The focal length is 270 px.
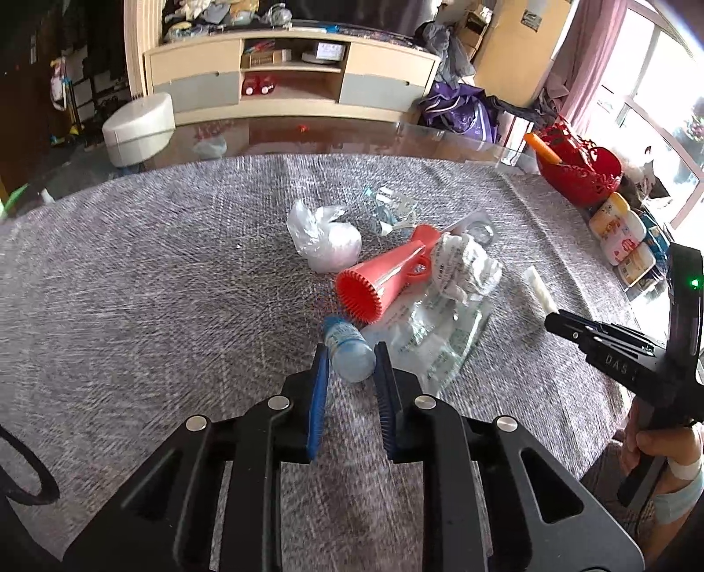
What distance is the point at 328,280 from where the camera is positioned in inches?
7.39

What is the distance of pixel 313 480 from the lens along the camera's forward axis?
11.5cm

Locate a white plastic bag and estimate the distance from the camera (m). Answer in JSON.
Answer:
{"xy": [324, 240], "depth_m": 0.161}

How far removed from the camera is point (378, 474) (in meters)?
0.123

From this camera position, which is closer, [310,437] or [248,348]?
[310,437]

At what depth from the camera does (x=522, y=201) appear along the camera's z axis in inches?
12.50

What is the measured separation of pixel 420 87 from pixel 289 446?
5.198ft

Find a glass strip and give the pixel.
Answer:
[308,137]

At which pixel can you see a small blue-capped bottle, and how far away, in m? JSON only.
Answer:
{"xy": [348, 352], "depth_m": 0.113}

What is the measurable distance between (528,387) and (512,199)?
26.0cm

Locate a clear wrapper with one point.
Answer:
(436, 335)

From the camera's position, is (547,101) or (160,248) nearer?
(160,248)

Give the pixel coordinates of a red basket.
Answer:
(581, 172)

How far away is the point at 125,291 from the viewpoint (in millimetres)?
148

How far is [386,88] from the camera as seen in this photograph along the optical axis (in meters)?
1.130

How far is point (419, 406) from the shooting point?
2.94 inches

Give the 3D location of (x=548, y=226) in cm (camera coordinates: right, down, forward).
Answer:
(28.3, -8.3, 31.2)

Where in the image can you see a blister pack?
[478,229]

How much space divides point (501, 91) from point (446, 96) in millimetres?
453

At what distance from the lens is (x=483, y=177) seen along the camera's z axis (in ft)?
1.099

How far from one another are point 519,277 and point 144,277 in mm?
330

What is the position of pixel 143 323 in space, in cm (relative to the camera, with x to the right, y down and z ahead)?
(-14.0, 2.7, 14.0)

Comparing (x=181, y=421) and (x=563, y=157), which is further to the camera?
(x=563, y=157)
